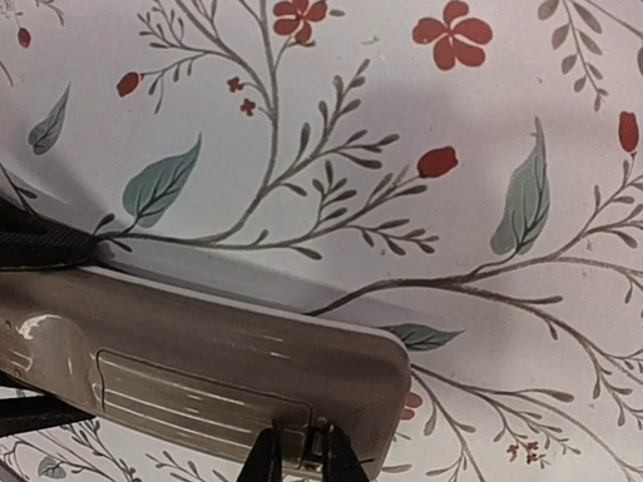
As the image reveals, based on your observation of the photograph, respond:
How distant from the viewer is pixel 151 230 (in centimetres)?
11.4

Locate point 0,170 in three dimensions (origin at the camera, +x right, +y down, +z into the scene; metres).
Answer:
(-0.114, -0.024, 0.121)

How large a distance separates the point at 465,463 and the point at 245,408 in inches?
2.88

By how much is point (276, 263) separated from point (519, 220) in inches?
2.41

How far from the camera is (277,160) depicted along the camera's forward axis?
10.1 centimetres

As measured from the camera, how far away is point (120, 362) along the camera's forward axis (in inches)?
3.79

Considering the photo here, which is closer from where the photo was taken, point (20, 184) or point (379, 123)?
point (379, 123)

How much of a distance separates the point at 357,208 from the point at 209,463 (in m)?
0.107

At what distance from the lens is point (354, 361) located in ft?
0.310

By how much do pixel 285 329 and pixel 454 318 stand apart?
0.139 ft

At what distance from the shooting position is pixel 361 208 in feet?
0.330

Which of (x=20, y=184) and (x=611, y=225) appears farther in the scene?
(x=20, y=184)

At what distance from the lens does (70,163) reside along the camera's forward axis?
0.371ft

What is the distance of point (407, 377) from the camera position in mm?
97

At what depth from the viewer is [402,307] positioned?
0.347 ft

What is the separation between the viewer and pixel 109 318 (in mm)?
97

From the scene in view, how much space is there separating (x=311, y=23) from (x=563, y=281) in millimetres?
87

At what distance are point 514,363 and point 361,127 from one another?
73 mm

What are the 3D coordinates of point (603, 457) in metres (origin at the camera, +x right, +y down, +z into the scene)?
(0.093, 0.071, 0.107)

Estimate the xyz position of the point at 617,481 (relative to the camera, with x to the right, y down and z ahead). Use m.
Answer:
(0.104, 0.084, 0.109)
